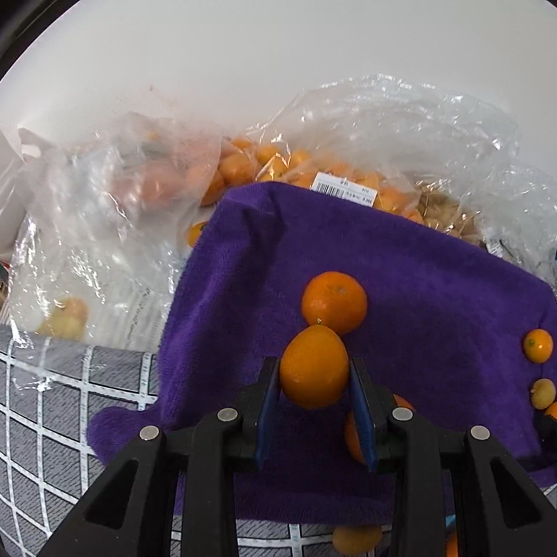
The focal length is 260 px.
Query: Which object has the greater depth, the purple towel or the orange located at <314, 364>?
Result: the purple towel
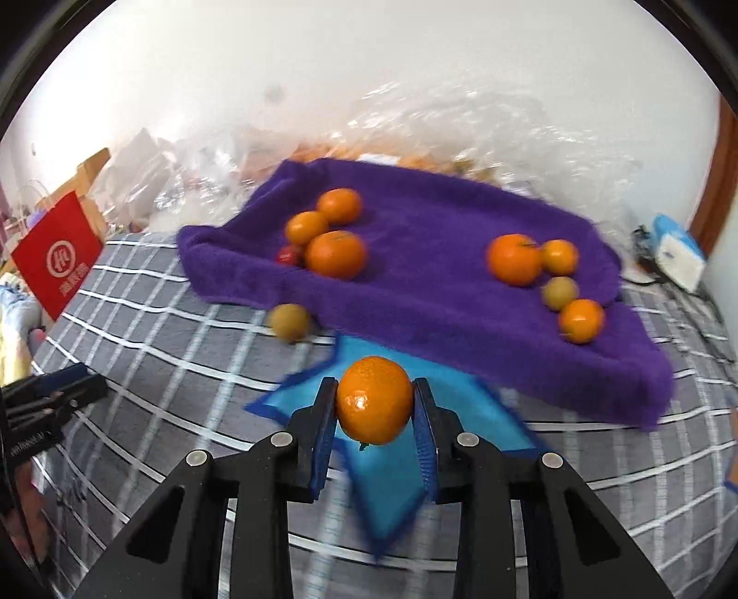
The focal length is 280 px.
Query: Which object has the greater depth, the yellow-green fruit located at <559, 292> or the orange located at <375, 390>?
Result: the yellow-green fruit
